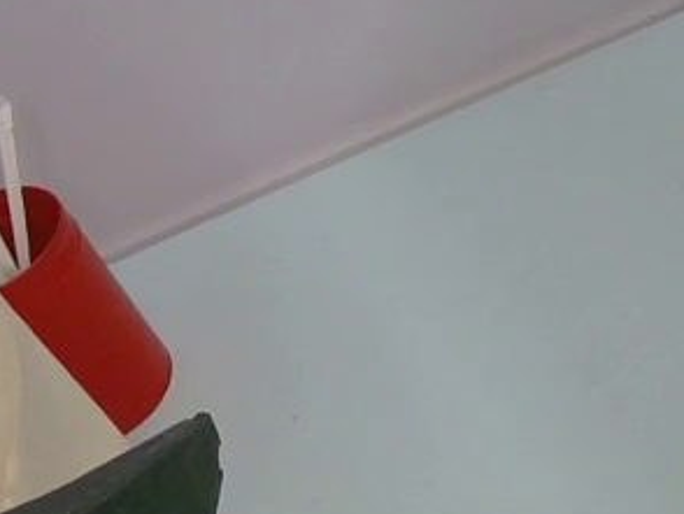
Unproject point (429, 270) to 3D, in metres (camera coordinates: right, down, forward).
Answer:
(0.066, 0.011, 0.677)

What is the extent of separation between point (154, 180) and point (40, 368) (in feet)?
1.41

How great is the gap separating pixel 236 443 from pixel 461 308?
0.591 feet

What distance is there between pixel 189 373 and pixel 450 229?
221mm

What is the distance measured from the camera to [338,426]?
601mm

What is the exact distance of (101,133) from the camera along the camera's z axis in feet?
2.48

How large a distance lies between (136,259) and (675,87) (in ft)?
1.55

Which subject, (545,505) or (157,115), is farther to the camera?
(157,115)

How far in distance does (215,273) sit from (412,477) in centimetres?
26.9

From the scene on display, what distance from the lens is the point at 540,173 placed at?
71.6 centimetres

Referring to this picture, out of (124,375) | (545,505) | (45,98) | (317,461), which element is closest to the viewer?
(545,505)

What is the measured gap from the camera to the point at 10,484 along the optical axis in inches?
11.45

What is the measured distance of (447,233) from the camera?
69.9 cm

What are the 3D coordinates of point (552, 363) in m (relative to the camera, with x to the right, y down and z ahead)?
(0.138, 0.070, 0.583)

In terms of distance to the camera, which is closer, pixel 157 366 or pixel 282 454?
pixel 282 454

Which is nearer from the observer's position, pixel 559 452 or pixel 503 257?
pixel 559 452

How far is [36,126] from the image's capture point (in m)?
0.74

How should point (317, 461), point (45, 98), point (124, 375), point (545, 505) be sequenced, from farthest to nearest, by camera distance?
point (45, 98)
point (124, 375)
point (317, 461)
point (545, 505)

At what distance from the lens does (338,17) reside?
753mm

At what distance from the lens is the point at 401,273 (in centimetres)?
68.3

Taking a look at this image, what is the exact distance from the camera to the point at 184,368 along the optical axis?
68.2cm

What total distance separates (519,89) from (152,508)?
28.45 inches

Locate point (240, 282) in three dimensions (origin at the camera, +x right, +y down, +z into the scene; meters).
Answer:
(-0.076, 0.021, 0.730)
